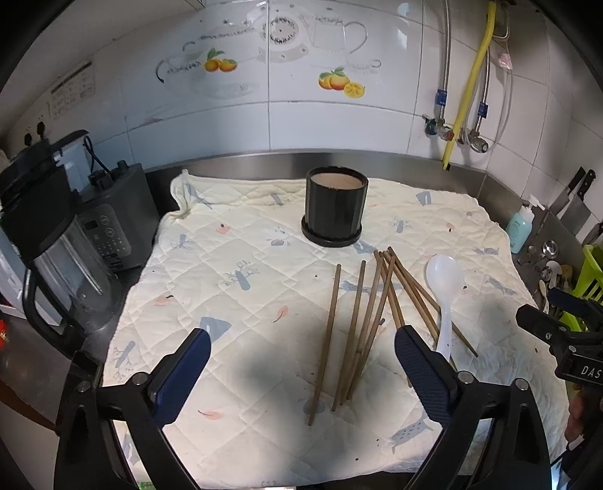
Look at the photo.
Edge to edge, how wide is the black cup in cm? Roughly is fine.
10 cm
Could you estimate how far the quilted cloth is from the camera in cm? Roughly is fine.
36 cm
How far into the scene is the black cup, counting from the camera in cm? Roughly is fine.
33 cm
